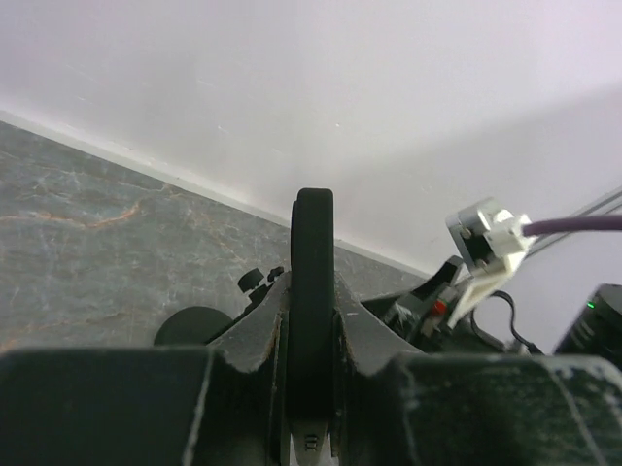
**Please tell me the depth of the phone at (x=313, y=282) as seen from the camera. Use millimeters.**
107

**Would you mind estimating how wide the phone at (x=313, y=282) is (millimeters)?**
12

